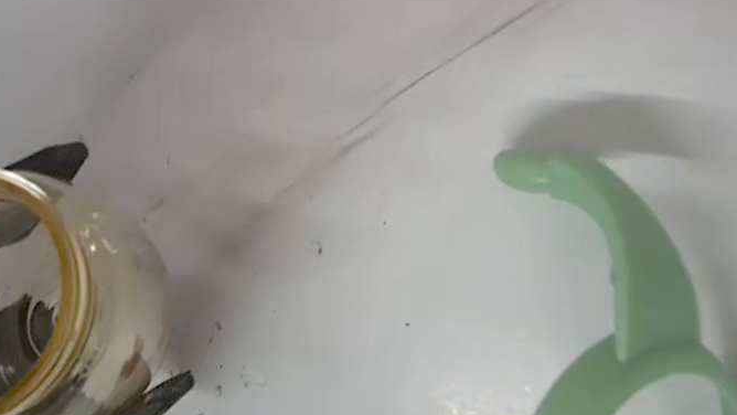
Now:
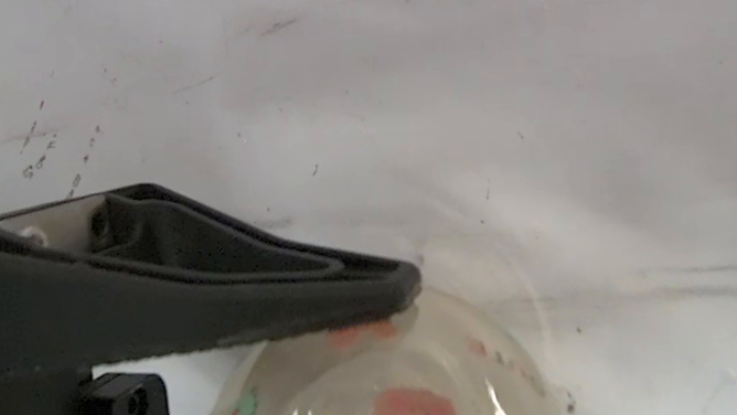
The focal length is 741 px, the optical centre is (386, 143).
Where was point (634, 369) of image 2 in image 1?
[342, 205]
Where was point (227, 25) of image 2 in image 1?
[109, 88]
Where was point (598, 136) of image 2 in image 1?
[290, 68]
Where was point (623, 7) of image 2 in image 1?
out of view
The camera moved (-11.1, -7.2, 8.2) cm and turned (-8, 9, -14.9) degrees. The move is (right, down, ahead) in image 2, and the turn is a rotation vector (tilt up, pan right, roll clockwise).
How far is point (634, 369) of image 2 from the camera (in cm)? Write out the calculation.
Match in image 1: (342, 205)
Lens distortion: small, but non-square pixels can throw off triangulation
Depth by eye ≈ 16.7 cm
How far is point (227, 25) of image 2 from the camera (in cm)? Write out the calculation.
Match in image 1: (109, 88)
Lens distortion: small, but non-square pixels can throw off triangulation
Depth by eye ≈ 22.0 cm
